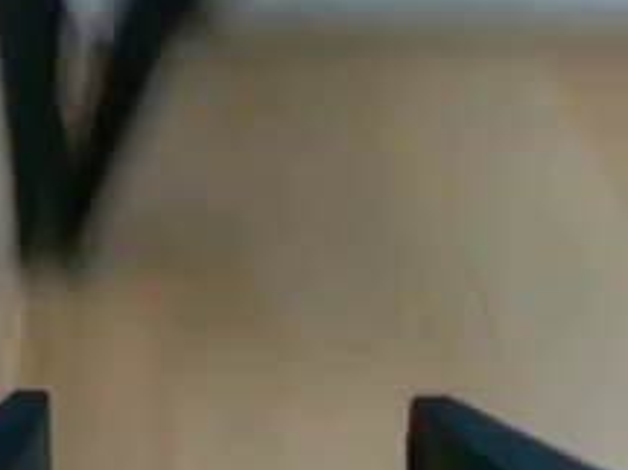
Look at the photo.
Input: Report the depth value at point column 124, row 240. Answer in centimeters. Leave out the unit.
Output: 19.0
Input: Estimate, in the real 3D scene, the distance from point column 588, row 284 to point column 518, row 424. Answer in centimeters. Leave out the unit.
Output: 4.1
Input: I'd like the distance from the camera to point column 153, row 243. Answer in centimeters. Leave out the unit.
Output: 19.0
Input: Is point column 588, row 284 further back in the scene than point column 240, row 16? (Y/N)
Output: N
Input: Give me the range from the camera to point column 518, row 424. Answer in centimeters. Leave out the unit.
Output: 16.8
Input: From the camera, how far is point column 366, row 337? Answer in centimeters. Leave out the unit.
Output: 17.9
